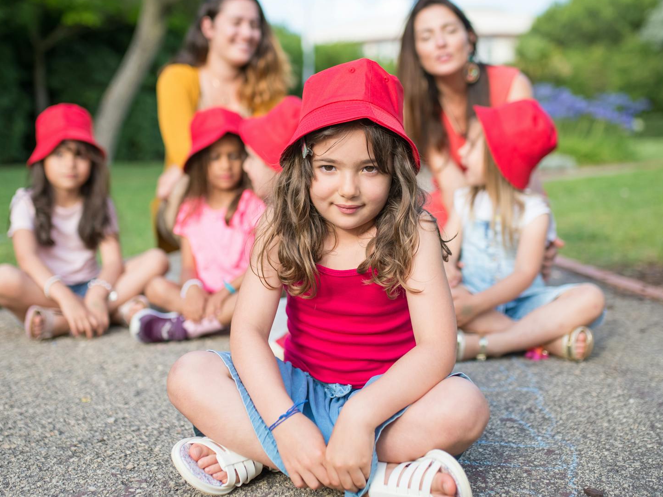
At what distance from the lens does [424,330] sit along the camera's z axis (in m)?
1.76

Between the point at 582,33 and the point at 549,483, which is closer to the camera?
the point at 549,483

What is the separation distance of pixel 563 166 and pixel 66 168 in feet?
37.1

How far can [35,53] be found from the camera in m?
16.4

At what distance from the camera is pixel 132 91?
12.8 metres

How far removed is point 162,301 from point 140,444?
1.45 m

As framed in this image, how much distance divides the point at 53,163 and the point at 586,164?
1213 cm

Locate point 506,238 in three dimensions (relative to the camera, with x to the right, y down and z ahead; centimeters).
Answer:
(81, -5, 306)

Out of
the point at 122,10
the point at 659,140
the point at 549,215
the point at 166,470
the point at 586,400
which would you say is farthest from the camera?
the point at 659,140

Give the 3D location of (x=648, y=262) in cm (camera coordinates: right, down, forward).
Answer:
(223, 10, 469)

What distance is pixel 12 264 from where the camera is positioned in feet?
16.7

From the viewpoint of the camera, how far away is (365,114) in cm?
171

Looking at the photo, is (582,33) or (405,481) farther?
(582,33)

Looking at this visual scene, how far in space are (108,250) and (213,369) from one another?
6.41 feet

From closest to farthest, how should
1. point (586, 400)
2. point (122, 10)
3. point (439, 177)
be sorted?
1. point (586, 400)
2. point (439, 177)
3. point (122, 10)

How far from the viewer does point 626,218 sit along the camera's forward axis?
6687 millimetres

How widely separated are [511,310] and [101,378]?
1.86m

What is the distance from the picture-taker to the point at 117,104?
42.0ft

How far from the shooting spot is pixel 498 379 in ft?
8.82

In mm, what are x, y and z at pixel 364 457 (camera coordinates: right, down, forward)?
(79, 495, 1576)

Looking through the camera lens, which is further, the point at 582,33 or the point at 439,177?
the point at 582,33

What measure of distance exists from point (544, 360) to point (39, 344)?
234 centimetres

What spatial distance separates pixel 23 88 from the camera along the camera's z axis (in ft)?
53.6
